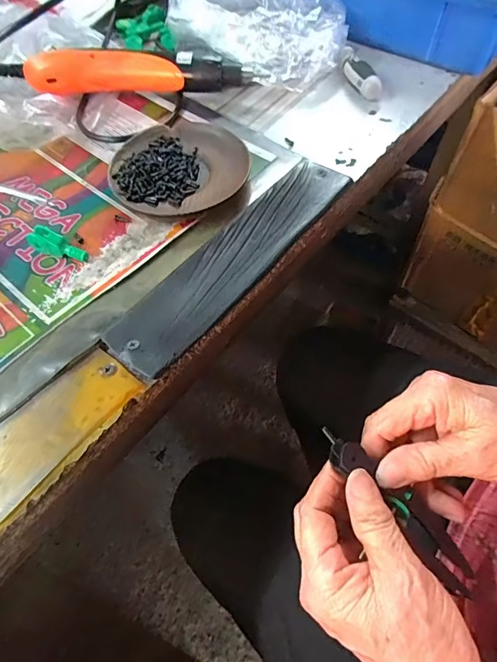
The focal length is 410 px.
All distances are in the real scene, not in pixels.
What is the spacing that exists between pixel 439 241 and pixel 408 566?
547mm

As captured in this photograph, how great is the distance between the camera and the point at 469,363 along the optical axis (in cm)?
71.0

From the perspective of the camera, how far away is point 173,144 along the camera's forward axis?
36.5cm

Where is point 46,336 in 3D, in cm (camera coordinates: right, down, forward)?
(-13.3, 0.4, 27.2)

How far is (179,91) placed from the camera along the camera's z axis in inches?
16.34

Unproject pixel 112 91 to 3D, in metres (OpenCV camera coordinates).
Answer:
(-0.140, -0.247, 0.425)

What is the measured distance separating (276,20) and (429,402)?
0.390 meters

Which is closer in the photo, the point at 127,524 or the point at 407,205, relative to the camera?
the point at 127,524

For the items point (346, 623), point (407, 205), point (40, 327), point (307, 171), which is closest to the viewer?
point (346, 623)

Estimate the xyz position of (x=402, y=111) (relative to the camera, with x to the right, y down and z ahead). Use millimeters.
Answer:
(152, -216, 406)

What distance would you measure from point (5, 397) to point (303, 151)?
1.009ft

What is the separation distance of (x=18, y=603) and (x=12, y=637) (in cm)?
4.6

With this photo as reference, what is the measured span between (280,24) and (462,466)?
1.389 ft

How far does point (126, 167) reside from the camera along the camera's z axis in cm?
34.1

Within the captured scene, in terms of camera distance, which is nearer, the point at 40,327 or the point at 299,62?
the point at 40,327

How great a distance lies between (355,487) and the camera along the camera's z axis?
0.229 metres

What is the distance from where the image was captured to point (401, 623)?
19.0 centimetres

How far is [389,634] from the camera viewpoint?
0.190m

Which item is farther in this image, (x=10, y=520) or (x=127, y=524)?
(x=127, y=524)

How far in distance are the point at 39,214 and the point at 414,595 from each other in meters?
0.365

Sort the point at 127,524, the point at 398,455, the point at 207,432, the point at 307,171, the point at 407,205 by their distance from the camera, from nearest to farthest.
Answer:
the point at 398,455, the point at 307,171, the point at 127,524, the point at 207,432, the point at 407,205

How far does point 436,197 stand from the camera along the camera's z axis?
0.601 meters

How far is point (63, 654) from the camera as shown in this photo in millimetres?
673
